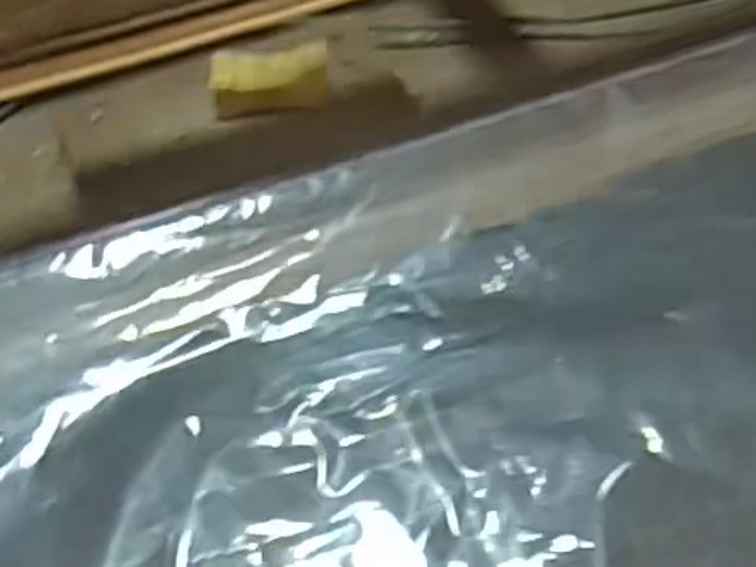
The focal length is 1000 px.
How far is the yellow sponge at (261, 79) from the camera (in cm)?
43.0
